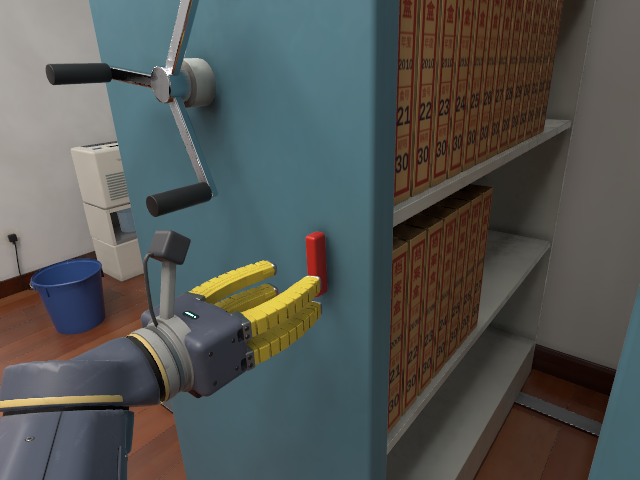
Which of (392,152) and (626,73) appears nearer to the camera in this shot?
(392,152)

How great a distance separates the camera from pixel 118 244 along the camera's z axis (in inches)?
91.67

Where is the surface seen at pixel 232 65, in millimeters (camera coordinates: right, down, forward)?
(-108, -215, 533)

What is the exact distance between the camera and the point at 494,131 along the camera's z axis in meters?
0.767

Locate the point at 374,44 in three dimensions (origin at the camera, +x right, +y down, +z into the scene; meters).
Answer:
(0.052, -0.185, 0.410)

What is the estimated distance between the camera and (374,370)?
553mm

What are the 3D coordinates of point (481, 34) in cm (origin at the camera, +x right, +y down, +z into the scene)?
(23.6, -30.1, 63.5)

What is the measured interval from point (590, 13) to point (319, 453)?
1245 mm

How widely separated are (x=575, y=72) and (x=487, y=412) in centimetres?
96.6

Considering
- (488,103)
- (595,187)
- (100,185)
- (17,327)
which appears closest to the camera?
(488,103)

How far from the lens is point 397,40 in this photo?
43.7cm

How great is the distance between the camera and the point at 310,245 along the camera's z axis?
50.9 centimetres

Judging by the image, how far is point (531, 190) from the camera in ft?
4.440

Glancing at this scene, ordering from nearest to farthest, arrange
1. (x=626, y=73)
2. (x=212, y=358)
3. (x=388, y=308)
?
1. (x=212, y=358)
2. (x=388, y=308)
3. (x=626, y=73)

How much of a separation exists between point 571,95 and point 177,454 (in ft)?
5.063

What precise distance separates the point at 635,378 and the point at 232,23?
539 mm

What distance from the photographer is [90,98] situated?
7.920 feet

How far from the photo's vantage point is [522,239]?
4.548 ft

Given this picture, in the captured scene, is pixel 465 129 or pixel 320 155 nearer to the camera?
pixel 320 155

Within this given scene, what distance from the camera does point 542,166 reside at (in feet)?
4.306

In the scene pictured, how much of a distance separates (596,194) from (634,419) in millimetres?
1149

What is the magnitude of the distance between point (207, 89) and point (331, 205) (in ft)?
0.740

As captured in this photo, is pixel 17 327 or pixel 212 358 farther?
pixel 17 327
